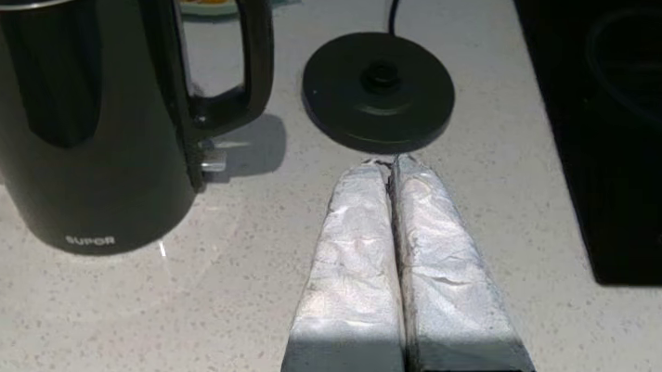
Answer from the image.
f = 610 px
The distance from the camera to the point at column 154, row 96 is 36.1 cm.
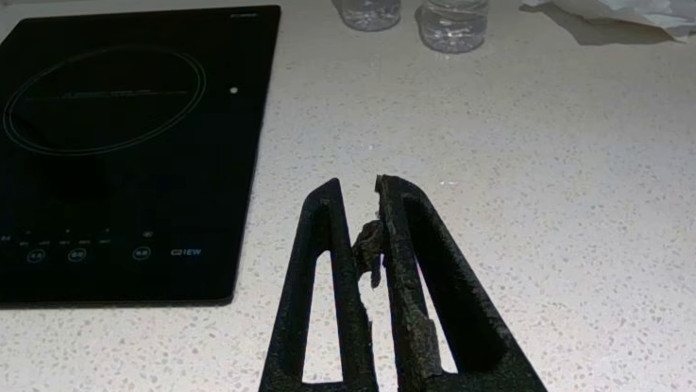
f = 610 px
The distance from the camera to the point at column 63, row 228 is 43.7 cm.
